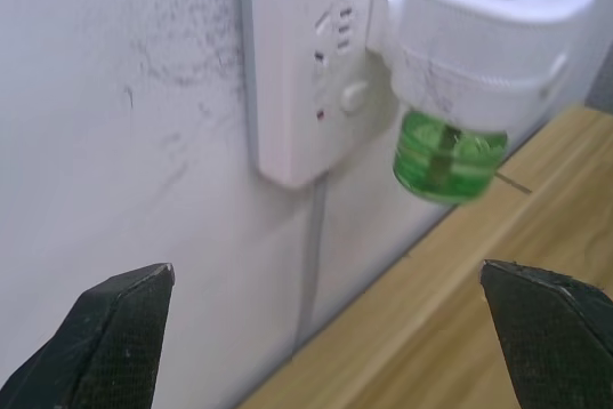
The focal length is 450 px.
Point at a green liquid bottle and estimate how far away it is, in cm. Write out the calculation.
Position in the image: (445, 163)
Endpoints: (397, 149), (494, 173)
Span in the image = √((494 − 397)² + (173 − 149)²) = 100 px
Physical span ≈ 4.4 cm
Depth = focal length × physical span / span in the image = 450 × 4.4 / 100 = 19.8 cm
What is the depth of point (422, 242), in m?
0.427
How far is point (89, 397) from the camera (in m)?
0.062
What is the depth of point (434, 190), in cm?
19.9
